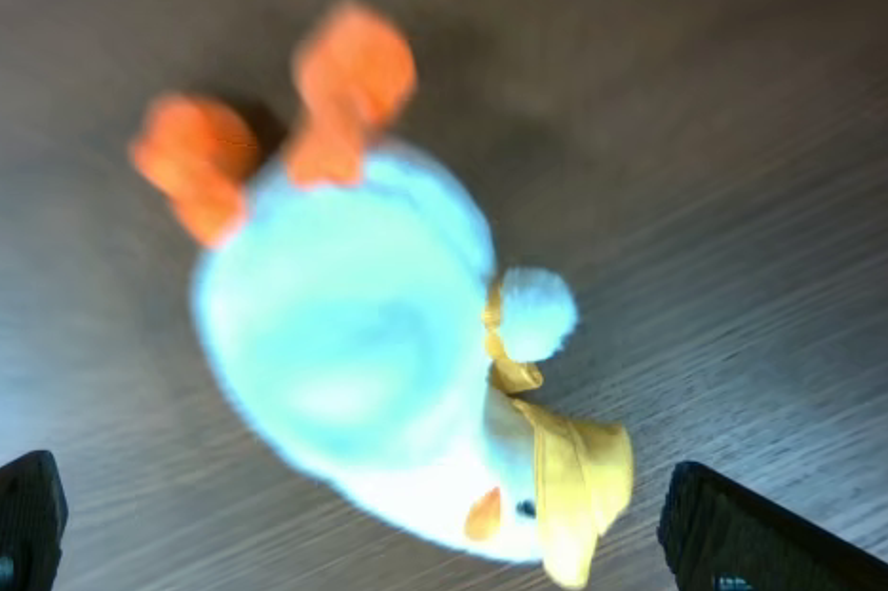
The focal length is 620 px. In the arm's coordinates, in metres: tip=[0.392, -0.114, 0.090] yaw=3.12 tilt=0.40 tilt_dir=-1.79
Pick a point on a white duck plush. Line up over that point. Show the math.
White duck plush: at (371, 335)
Going straight down, the gripper lands at: (357, 406)
Error right in the picture ≈ 0.003 m
Error up in the picture ≈ 0.016 m
Picture right, in the arm's axes = (cos(yaw), sin(yaw)) = (cos(3.12), sin(3.12)) = (-1.000, 0.022)
Picture up, in the arm's axes = (-sin(yaw), cos(yaw)) = (-0.022, -1.000)
Move = error right × picture right + error up × picture up = 0.003 × (-1.000, 0.022) + 0.016 × (-0.022, -1.000) = (-0.003, -0.016) m
Target = tip + move = (0.392, -0.114) + (-0.003, -0.016) = (0.389, -0.130) m
Distance to move = √((-0.003)² + (-0.016)²) = 0.016 m
Lined up before moving (within 0.02 m)? 0.016 < 0.02, so yes
